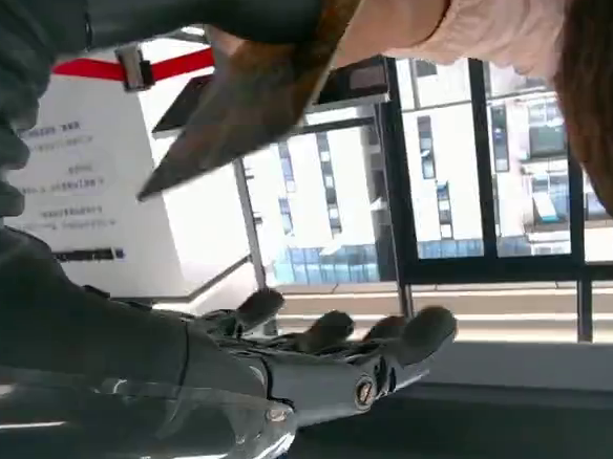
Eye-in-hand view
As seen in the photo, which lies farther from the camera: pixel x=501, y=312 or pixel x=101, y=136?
Pixel x=501, y=312.

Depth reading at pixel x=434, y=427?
About 3.28 m.

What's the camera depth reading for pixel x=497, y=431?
About 3.10 m.

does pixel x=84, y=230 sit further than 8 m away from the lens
No.

